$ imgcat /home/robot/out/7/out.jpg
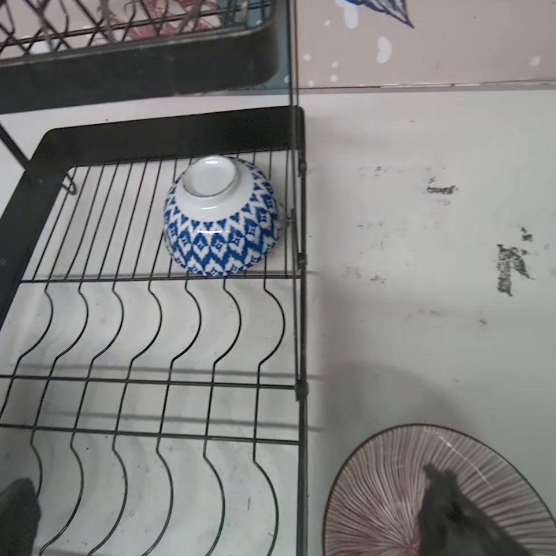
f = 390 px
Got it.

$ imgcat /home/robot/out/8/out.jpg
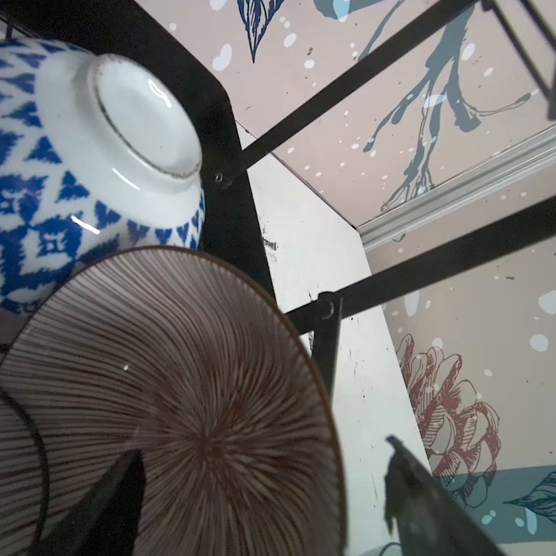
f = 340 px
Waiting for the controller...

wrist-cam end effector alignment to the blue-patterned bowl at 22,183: 7.0 cm left, then 6.4 cm up
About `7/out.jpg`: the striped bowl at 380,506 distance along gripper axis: 8.5 cm
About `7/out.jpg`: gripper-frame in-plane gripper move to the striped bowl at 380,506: 9.0 cm right, then 12.8 cm down
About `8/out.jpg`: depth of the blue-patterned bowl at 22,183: 9.9 cm
